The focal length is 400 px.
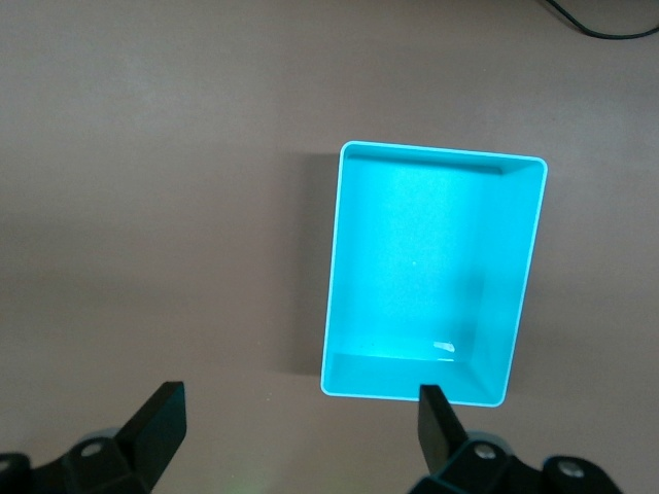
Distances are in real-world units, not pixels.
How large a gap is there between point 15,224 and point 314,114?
0.46m

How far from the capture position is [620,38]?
523 mm

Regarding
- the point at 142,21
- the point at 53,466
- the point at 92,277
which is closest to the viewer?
the point at 53,466

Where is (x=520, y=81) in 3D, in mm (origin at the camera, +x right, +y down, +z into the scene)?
(256, -226, 536)

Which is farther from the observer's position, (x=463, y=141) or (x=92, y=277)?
(x=92, y=277)

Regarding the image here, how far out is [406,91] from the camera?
538mm

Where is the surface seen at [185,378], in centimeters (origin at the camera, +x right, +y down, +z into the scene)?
(-22.8, 20.3, 62.0)

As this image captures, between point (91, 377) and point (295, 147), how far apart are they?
478 millimetres

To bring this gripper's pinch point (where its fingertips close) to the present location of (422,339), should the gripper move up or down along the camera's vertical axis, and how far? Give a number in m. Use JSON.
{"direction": "down", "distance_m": 0.078}

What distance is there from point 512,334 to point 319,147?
354 mm

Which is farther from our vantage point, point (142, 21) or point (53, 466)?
point (142, 21)

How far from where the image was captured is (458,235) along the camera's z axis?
57.5cm

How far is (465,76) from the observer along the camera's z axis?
535mm

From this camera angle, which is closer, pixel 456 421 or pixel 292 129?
pixel 456 421

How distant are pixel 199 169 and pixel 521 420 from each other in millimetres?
629

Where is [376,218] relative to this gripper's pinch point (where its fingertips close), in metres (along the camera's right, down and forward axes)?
(0.074, -0.103, 0.407)

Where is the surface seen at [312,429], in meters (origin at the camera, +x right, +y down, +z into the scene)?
(-0.031, 0.291, 0.637)

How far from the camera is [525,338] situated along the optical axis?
60.7 cm

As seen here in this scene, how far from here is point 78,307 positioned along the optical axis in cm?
59.7

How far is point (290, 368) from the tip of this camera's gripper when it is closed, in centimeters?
47.3

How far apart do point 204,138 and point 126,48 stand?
0.502 feet

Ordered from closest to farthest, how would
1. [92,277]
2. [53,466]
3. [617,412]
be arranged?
[53,466], [92,277], [617,412]

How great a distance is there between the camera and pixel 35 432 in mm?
638

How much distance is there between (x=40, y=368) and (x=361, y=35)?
2.262 ft

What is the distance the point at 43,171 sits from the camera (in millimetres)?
558

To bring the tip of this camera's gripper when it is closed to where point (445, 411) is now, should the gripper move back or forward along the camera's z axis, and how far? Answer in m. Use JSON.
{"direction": "back", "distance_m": 0.038}

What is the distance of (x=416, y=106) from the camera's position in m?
0.54
